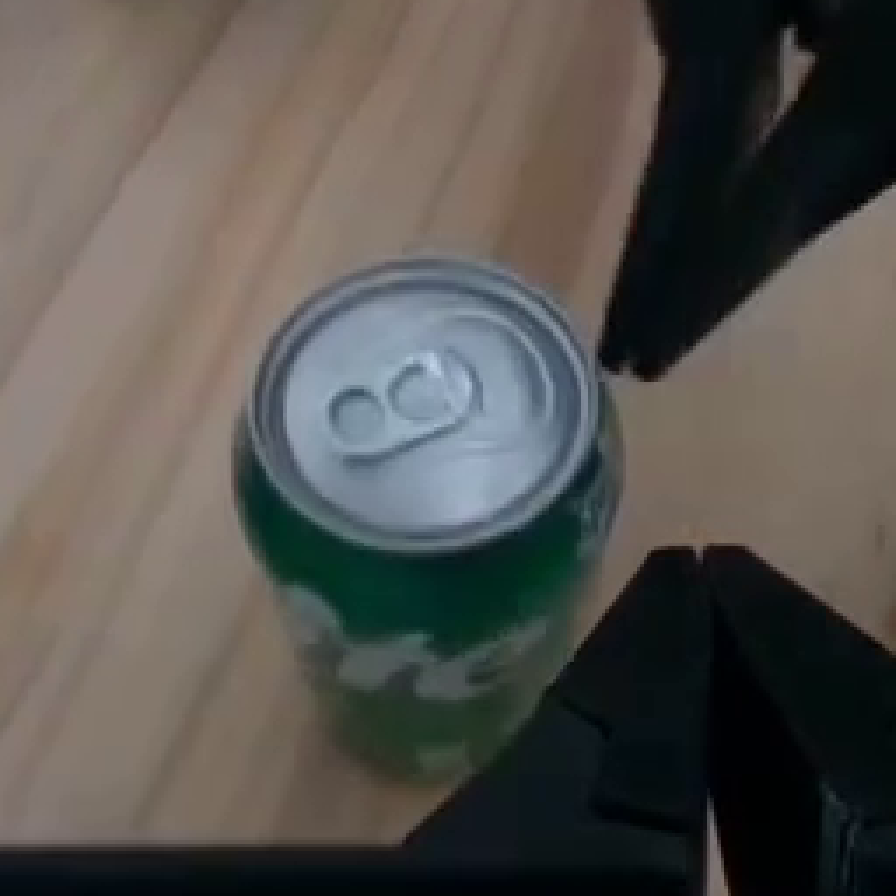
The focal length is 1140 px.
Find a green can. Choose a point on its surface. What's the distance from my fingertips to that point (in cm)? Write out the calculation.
Where the fingertips would meet: at (687, 604), depth ≈ 11.0 cm
Green can: at (428, 432), depth ≈ 17.5 cm
Forward = object depth − fingertip depth = 17.5 − 11.0 = 6.5 cm
Right of the fingertips ≈ -3.4 cm
Down from the fingertips ≈ -1.5 cm
Straight-line distance = √(forward² + right² + down²) = √(6.5² + (-3.4)² + (-1.5)²) = 7.5 cm
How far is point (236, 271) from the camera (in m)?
0.342
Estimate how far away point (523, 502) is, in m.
0.173
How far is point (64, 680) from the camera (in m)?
0.273
